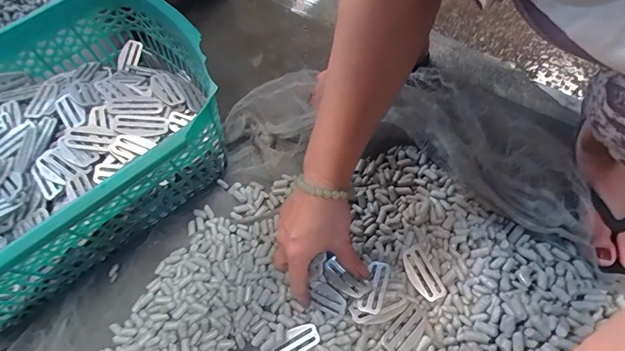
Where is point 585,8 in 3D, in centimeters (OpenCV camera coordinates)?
(13.7, -8.4, 18.4)

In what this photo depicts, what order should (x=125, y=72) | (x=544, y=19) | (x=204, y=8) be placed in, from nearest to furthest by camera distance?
(x=544, y=19), (x=125, y=72), (x=204, y=8)

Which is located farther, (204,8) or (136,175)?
(204,8)

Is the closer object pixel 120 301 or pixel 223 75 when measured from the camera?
pixel 120 301

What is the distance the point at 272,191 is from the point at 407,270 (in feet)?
0.645

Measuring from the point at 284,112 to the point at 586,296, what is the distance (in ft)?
1.344

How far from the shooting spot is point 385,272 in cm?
39.2

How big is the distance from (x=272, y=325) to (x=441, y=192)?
25.9cm

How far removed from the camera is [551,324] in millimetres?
340

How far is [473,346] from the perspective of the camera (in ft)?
1.153

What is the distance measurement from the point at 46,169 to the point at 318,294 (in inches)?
13.23

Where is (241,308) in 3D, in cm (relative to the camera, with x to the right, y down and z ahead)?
(-8.1, 15.1, 41.6)

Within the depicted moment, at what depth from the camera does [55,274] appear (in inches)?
16.09

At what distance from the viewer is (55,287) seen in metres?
0.428

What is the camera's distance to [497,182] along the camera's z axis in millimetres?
432

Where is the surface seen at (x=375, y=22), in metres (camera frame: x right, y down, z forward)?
(0.054, -0.131, 0.313)

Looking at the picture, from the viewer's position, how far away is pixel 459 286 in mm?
393

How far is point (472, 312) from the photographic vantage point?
1.223ft

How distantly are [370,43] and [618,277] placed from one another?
343 millimetres

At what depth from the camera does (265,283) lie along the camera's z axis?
0.423 metres

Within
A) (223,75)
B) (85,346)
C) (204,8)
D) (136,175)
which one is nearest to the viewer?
(136,175)

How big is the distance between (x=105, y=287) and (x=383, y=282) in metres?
0.338

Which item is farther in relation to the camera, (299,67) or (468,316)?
(299,67)
